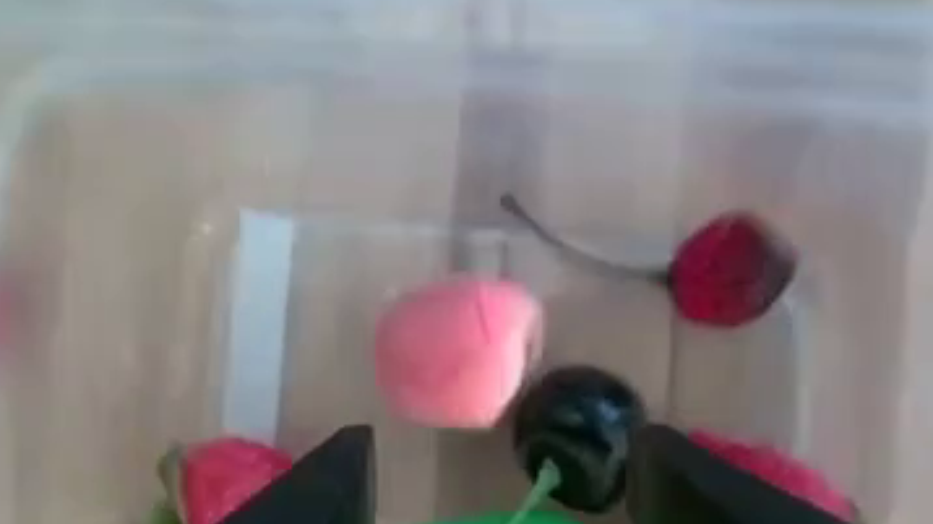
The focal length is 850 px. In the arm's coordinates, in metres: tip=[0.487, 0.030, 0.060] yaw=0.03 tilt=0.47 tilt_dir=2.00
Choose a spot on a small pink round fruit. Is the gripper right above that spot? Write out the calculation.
Small pink round fruit: at (459, 329)
Going straight down, the gripper lands at: (536, 434)
Gap right in the picture: about -0.011 m
Gap up in the picture: about 0.018 m
Picture right, in the arm's axes = (cos(yaw), sin(yaw)) = (cos(0.03), sin(0.03)) = (1.000, 0.030)
Picture up, in the arm's axes = (-sin(yaw), cos(yaw)) = (-0.030, 1.000)
Move = gap right * picture right + gap up * picture up = -0.011 * (1.000, 0.030) + 0.018 * (-0.030, 1.000) = (-0.012, 0.018) m
New position = tip + move = (0.487, 0.030) + (-0.012, 0.018) = (0.475, 0.048) m
Distance to move = sqrt((-0.012)^2 + 0.018^2) = 0.022 m
Lined up (within 0.02 m)? 0.022 >= 0.02, so no
